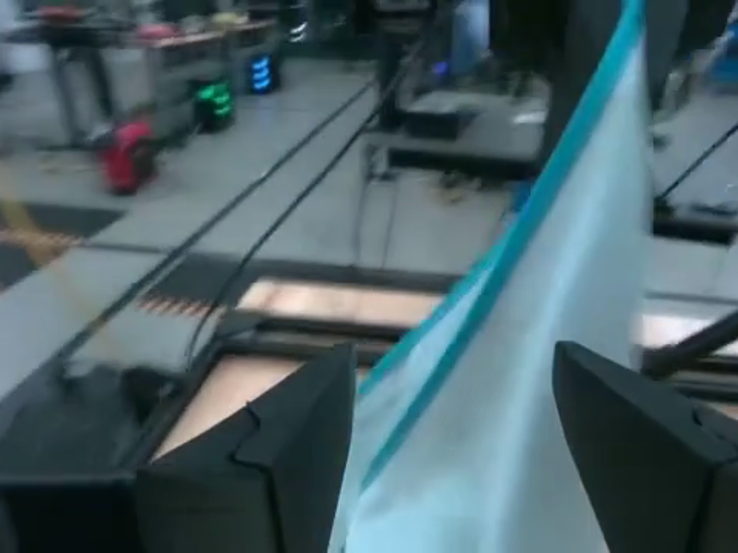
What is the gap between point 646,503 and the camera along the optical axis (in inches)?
2.71

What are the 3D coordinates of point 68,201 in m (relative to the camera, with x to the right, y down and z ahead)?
(-1.861, -0.463, 3.252)

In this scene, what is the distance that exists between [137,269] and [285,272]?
0.742 meters

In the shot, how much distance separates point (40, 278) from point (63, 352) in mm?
694

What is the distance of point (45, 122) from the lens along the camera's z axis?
4326 mm

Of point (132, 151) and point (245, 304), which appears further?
point (132, 151)

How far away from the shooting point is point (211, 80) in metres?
4.599

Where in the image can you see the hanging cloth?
(531, 338)

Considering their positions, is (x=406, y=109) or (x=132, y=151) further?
(x=132, y=151)

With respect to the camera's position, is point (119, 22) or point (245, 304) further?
point (119, 22)

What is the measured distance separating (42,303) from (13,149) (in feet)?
7.704

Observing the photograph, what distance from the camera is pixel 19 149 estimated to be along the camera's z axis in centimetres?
400.6

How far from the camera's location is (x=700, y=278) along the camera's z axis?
221.2 centimetres

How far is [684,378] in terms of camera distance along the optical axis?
551mm

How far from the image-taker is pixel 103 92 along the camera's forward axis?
3798mm

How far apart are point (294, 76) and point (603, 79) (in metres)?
6.123

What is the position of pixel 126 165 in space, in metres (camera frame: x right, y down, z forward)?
(-1.575, -0.729, 3.394)

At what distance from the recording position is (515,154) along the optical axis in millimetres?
908
